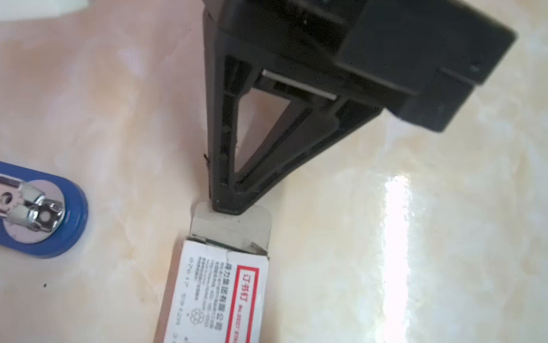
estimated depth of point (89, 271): 0.15 m
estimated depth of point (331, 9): 0.07 m
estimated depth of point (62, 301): 0.14 m
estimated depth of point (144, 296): 0.15 m
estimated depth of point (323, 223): 0.17 m
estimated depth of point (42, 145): 0.16 m
